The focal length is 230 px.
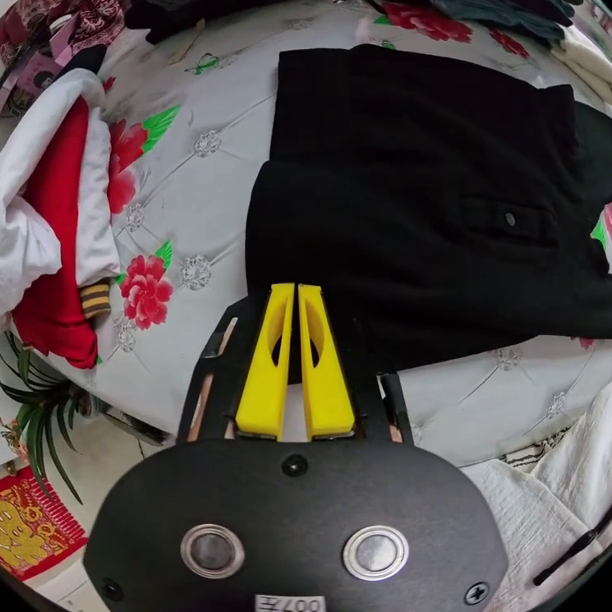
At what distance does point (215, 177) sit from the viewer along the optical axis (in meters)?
0.16

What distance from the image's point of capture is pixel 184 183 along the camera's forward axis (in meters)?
0.17

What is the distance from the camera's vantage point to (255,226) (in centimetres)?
16.4

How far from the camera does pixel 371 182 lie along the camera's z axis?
153 mm

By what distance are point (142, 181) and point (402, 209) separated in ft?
0.80

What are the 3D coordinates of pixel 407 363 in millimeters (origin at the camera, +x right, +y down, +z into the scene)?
(72, 42, 154)

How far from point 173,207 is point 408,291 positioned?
0.20 metres

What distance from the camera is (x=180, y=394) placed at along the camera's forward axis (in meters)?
0.18

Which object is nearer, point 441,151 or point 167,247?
point 441,151

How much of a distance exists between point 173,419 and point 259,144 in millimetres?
255

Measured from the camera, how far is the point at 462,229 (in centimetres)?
13.8

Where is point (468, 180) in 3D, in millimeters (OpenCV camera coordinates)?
(126, -93, 134)

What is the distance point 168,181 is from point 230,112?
0.09m

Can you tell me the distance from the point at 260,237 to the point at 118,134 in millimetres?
256

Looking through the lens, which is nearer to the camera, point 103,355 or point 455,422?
point 455,422

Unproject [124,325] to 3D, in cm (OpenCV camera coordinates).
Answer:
(-17.7, 2.3, 18.4)

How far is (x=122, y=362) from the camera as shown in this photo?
0.19m

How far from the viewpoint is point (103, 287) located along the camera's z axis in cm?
17.9

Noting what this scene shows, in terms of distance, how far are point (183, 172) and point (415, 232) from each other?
20.2 cm

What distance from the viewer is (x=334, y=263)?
16.0cm
